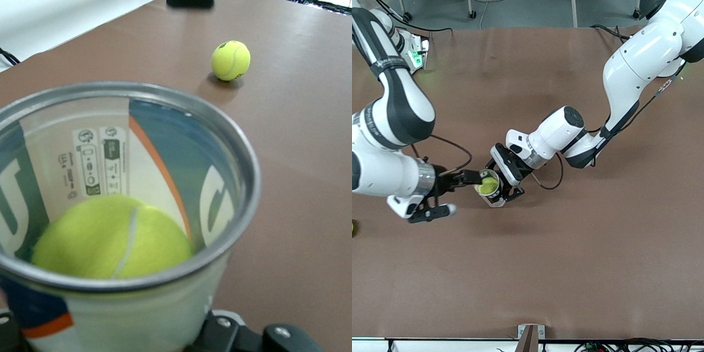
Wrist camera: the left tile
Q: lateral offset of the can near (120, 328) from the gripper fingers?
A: Best guess: 6 mm to the right.
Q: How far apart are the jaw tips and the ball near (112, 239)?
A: Close to 41 mm.
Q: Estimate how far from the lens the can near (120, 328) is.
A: Somewhere near 79 mm.
